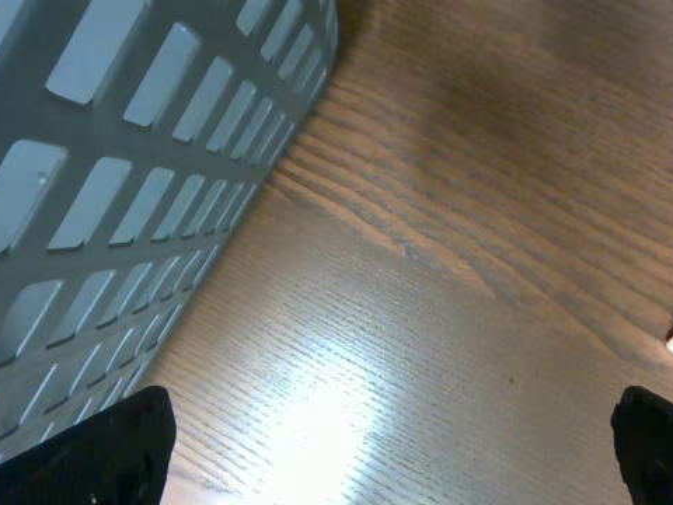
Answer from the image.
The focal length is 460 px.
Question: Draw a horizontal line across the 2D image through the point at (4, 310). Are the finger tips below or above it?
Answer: below

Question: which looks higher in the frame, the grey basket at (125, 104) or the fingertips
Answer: the grey basket at (125, 104)

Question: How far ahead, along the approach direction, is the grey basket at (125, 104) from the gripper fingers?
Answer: approx. 0.049 metres

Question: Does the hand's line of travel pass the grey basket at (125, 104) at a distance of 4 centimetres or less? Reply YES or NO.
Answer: NO

